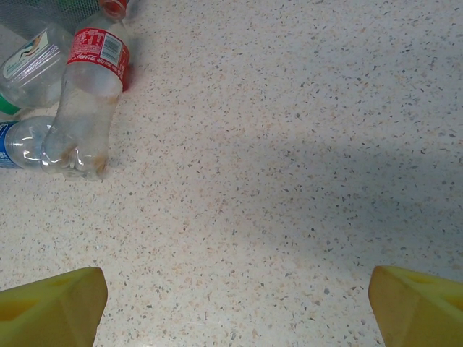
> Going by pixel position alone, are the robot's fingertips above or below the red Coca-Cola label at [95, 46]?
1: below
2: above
1: below
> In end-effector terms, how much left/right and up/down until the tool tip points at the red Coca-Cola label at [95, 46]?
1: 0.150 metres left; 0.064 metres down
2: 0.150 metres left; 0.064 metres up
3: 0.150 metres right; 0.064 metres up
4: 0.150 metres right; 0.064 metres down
2: 0.150 metres left; 0.064 metres up
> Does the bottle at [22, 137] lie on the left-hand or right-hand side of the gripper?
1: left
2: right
1: left
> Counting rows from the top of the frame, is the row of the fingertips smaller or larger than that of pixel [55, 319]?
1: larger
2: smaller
2: smaller
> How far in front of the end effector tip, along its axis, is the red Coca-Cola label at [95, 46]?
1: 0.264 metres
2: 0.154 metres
1: 0.264 metres
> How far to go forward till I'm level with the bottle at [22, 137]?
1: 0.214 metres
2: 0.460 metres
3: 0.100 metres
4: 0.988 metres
1: 0.214 metres
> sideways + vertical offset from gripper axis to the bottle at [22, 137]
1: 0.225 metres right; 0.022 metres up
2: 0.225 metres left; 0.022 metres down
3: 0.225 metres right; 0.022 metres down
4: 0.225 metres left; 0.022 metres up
2: 0.225 metres left; 0.022 metres down
